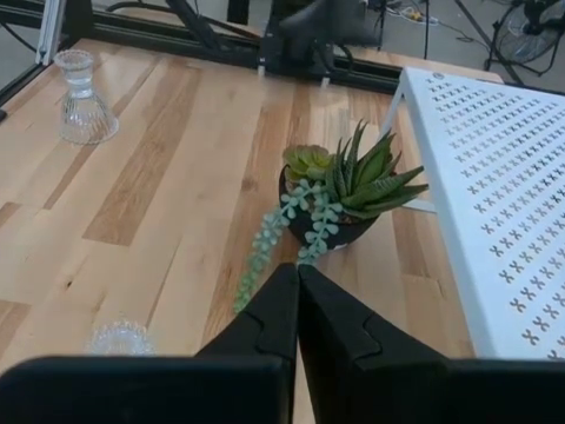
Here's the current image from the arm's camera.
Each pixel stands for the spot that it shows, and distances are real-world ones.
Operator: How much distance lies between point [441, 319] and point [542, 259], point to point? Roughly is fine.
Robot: Straight line: 16 centimeters.
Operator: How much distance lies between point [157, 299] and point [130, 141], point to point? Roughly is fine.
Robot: Straight line: 22 centimeters.
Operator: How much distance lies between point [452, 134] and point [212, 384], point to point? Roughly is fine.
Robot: Straight line: 29 centimeters.
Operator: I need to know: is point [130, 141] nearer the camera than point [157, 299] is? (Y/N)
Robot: N
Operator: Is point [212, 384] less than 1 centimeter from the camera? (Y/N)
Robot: N
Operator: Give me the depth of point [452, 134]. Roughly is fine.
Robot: It's roughly 28 centimeters from the lens.
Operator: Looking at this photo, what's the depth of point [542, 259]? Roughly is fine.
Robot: I'd say 21 centimeters.
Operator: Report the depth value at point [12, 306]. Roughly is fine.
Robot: Roughly 29 centimeters.
